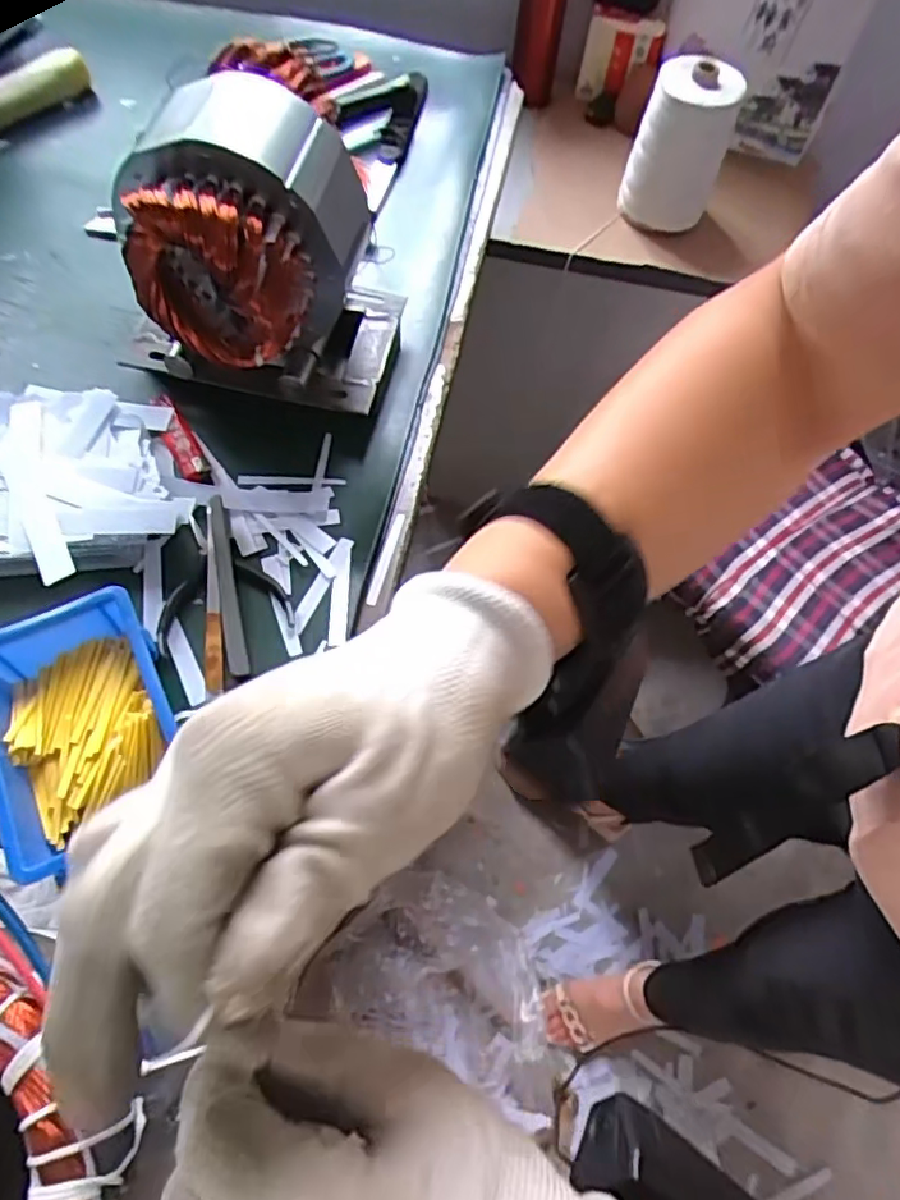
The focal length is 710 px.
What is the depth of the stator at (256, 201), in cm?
48.0
